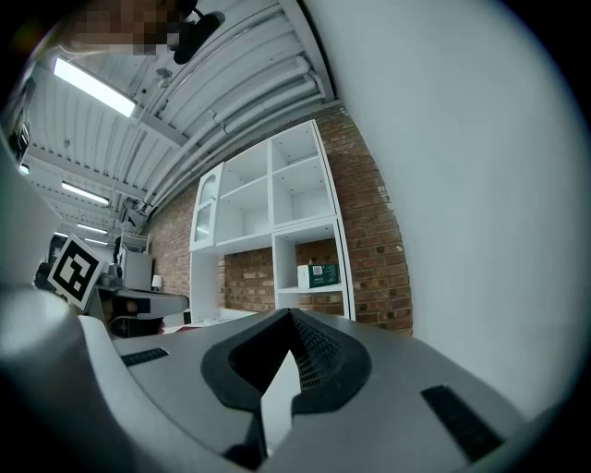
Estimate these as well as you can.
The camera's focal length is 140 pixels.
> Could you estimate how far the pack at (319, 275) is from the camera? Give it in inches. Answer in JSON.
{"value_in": 20.3}
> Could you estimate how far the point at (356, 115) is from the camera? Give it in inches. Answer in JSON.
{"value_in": 31.7}
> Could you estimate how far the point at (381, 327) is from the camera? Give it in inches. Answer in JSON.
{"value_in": 23.3}
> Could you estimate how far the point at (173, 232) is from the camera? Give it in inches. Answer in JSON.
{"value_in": 66.6}
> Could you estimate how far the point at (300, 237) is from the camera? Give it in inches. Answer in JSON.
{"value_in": 26.5}
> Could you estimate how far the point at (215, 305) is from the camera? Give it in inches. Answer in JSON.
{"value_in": 36.7}
